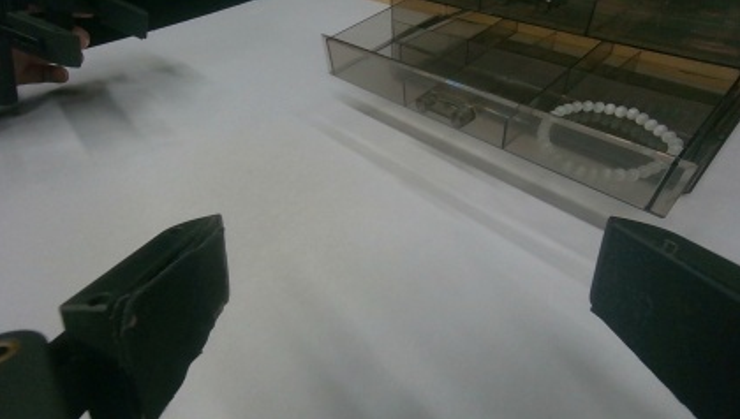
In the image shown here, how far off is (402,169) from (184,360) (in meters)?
0.20

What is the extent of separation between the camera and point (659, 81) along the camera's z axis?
0.20m

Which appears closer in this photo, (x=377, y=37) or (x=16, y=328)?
(x=16, y=328)

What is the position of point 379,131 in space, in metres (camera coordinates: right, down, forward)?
(0.007, -0.059, 0.287)

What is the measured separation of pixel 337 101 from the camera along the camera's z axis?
0.32 metres

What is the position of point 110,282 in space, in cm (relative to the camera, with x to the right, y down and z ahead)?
(-4.1, 1.2, 6.1)

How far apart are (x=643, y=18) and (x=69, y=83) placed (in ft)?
1.63

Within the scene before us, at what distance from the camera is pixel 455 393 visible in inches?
5.88

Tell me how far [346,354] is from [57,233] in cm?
20.0

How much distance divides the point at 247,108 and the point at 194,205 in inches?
4.74

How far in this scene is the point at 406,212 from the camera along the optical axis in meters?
0.22

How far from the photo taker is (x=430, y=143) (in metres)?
0.27

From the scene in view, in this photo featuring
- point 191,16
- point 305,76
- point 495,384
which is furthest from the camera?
point 191,16

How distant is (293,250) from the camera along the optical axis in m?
0.21

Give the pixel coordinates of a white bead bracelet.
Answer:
[614,138]

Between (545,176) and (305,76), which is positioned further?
(305,76)

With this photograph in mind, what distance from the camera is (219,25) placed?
48.9 cm

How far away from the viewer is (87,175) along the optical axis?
0.28 meters
